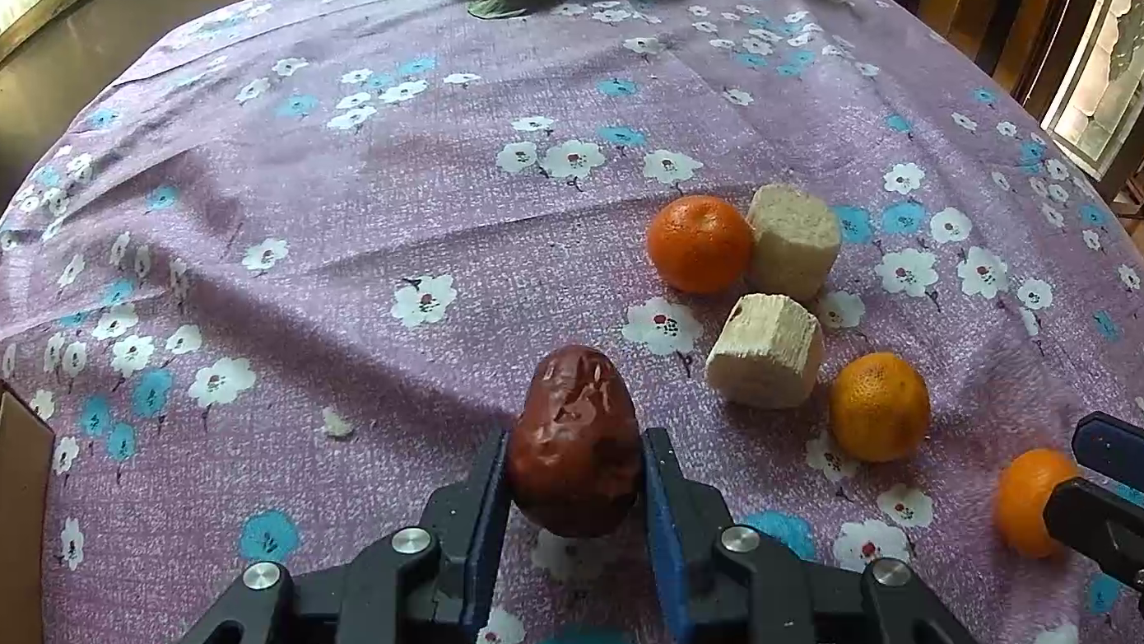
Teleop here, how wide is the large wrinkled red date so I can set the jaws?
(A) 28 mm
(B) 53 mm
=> A
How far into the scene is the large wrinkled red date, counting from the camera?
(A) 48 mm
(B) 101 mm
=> B
